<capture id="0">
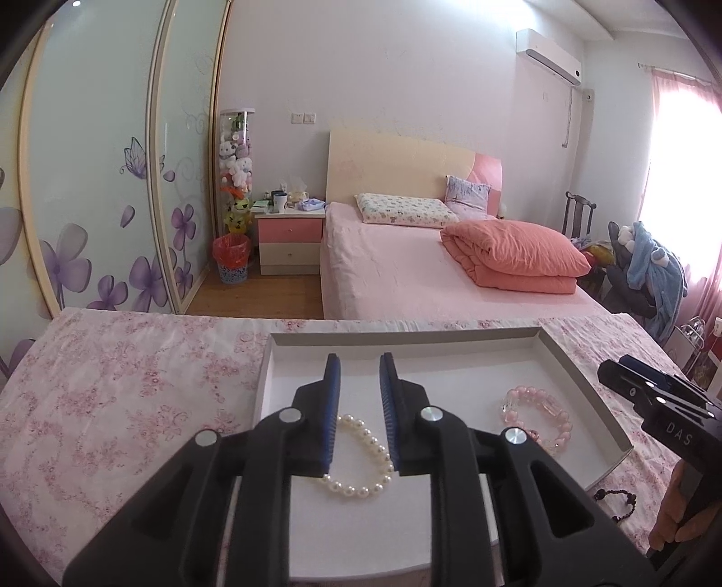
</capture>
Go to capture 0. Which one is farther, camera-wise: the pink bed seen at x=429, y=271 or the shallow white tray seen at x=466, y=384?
pink bed
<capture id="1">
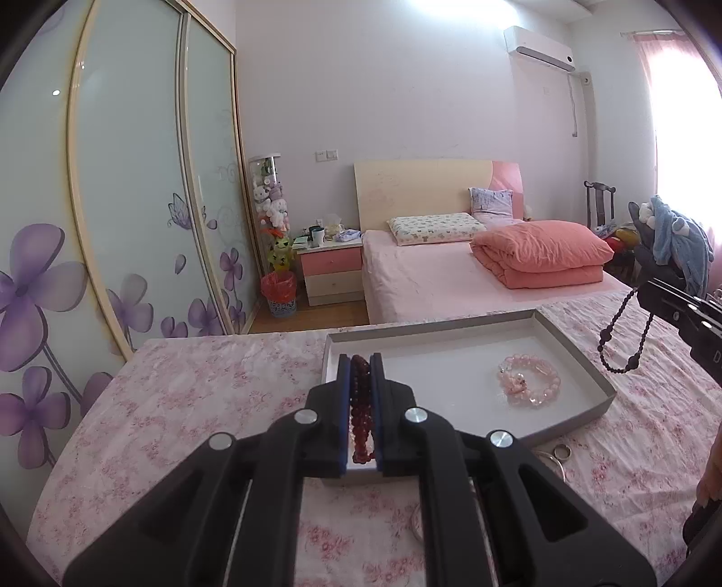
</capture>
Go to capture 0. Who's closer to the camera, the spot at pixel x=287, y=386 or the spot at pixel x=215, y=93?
spot at pixel x=287, y=386
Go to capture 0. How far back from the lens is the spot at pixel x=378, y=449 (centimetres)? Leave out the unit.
18.4
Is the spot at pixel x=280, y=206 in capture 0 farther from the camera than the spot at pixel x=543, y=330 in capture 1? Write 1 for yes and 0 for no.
1
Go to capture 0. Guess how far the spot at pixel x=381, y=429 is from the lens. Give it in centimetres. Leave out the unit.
20.8
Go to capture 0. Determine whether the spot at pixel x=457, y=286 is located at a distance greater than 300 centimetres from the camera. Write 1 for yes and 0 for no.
0
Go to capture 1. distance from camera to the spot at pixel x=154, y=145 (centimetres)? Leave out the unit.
85.4
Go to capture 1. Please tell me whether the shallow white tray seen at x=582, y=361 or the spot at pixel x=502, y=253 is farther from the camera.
spot at pixel x=502, y=253
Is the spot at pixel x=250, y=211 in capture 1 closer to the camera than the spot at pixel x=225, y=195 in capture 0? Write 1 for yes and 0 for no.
0
